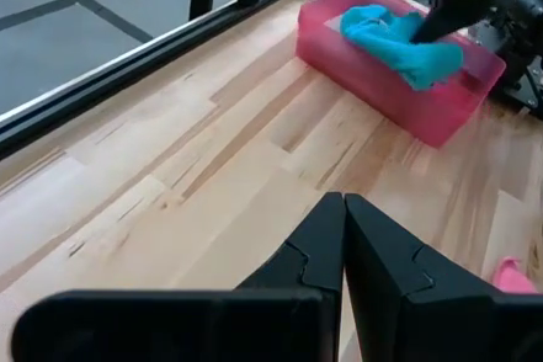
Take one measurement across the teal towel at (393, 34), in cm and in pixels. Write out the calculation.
True size ≈ 14.9 cm
Edges: (357, 7), (448, 75)
Apparent size = √((448 − 357)² + (75 − 7)²) = 114 px
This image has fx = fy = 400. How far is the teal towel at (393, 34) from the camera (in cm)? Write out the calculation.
Distance from the camera = focal length × true size / apparent size = 400 × 14.9 / 114 = 52.3 cm
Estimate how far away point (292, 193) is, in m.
0.389
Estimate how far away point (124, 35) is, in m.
1.852
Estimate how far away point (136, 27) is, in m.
1.912
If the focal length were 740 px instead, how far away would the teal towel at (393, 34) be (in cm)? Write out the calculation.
Distance from the camera = focal length × true size / apparent size = 740 × 14.9 / 114 = 96.7 cm
